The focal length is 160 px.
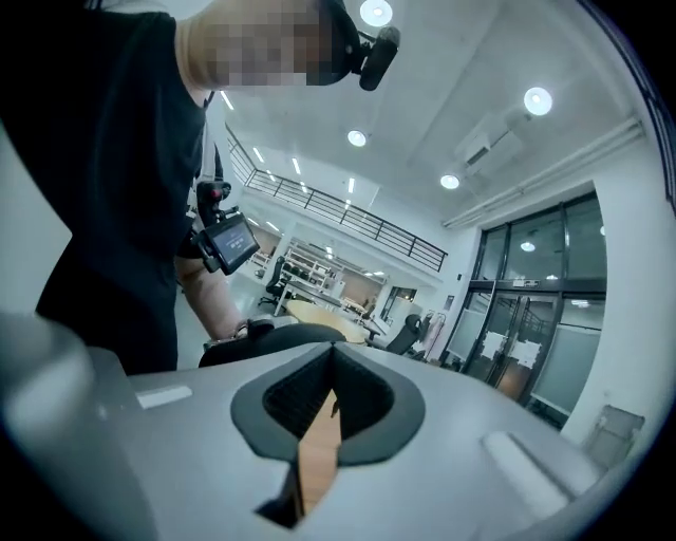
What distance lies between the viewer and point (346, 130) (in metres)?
3.904

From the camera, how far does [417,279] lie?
478.4cm

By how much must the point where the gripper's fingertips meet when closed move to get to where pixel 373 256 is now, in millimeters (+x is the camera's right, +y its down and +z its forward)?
(1165, -335, 4642)

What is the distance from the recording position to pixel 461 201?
416.0 cm

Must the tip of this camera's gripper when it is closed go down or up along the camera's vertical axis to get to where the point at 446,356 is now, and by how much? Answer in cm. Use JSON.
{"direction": "down", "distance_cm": 233.8}

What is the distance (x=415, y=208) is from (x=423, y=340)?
4.193 metres

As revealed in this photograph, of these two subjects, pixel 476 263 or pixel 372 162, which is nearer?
pixel 476 263

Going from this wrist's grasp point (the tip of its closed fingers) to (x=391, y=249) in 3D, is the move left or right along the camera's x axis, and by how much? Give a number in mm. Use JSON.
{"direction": "right", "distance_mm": 1686}

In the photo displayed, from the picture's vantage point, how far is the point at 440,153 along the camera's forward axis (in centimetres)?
332.7

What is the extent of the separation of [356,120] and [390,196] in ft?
8.544

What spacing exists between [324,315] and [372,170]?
16.927 feet

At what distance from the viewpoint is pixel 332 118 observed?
364.0 cm

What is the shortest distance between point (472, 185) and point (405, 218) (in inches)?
89.92

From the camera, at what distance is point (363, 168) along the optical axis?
5.056 metres

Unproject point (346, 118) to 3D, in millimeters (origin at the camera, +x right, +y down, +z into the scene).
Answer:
(334, -4128, 3546)

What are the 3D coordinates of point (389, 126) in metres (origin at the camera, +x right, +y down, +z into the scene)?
(1.474, -3.796, 3.405)

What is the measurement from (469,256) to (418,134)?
3558 millimetres

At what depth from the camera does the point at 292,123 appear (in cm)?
399.6

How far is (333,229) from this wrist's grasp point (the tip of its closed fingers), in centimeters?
478.4

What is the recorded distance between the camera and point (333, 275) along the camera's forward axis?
484.4 centimetres

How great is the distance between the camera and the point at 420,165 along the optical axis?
4.007 metres

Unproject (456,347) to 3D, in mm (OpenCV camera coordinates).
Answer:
(3073, 2063, 3195)

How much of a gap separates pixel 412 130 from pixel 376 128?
99.9cm

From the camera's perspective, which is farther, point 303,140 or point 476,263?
point 303,140

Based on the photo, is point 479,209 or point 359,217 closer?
point 479,209
